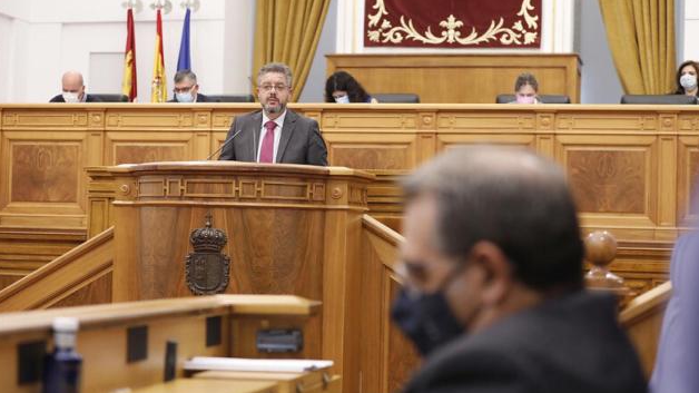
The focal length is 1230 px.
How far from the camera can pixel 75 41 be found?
13.4 metres

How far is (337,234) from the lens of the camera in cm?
554

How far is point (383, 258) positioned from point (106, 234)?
148 centimetres

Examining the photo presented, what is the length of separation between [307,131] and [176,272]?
1343 millimetres

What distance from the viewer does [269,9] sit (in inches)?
530

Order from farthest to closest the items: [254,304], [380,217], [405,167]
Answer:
1. [405,167]
2. [380,217]
3. [254,304]

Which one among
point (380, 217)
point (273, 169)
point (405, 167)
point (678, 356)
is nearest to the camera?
point (678, 356)

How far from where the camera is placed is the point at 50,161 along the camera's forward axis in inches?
358

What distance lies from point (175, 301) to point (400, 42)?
895 cm

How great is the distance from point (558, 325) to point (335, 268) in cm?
414

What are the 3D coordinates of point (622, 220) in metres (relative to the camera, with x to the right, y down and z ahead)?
(1.78, 0.16, 8.04)

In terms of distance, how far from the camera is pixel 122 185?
575 centimetres

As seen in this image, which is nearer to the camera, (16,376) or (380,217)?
(16,376)

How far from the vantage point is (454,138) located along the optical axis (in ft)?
28.1

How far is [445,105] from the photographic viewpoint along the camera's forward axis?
8555mm

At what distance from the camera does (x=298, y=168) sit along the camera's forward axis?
5484mm

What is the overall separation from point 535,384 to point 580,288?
0.20m

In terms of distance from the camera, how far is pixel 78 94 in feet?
32.2

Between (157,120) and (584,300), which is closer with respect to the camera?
(584,300)

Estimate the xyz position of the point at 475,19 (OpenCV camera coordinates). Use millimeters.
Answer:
(1270, -1779, 12399)

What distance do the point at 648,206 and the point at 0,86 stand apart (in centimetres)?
770

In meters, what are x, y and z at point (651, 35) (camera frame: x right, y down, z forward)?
(3.05, -1.63, 12.45)

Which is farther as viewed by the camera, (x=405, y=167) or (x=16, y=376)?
(x=405, y=167)
